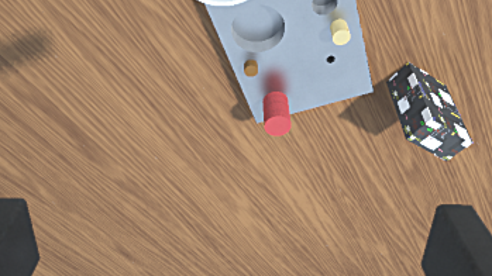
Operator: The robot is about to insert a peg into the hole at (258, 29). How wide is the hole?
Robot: 2in
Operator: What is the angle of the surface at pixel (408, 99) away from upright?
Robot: 0°
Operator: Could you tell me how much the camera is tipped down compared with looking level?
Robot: 46°
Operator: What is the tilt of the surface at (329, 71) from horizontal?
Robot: 0°
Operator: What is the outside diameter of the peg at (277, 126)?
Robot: 1in
